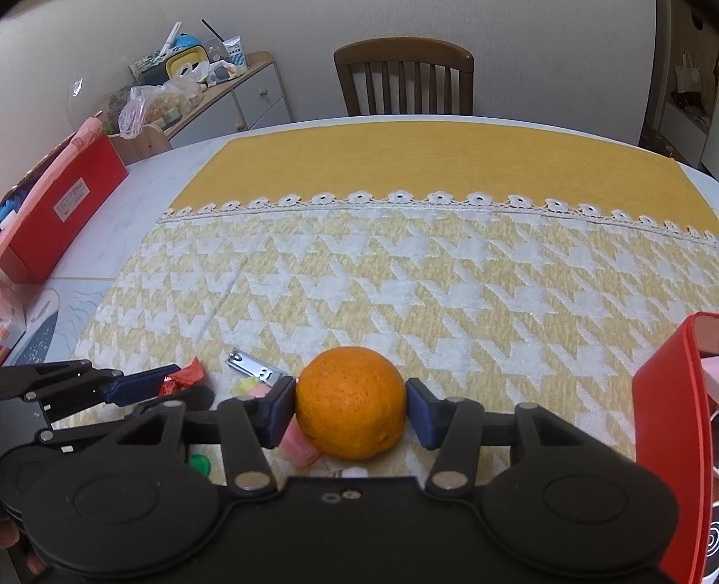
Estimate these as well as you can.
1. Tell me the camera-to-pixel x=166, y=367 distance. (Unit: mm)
About 191mm
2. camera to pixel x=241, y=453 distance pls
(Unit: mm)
About 66mm
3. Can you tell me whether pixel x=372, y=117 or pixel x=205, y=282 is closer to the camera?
Pixel x=205, y=282
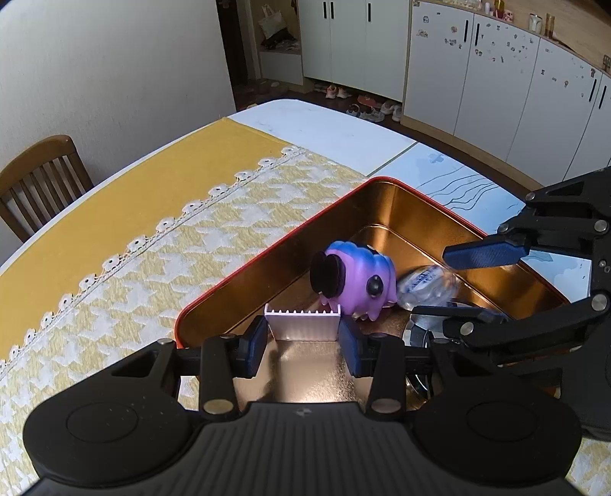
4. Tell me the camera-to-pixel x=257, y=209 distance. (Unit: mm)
About 282mm
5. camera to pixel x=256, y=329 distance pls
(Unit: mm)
About 125mm
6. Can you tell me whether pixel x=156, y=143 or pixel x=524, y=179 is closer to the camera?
Pixel x=156, y=143
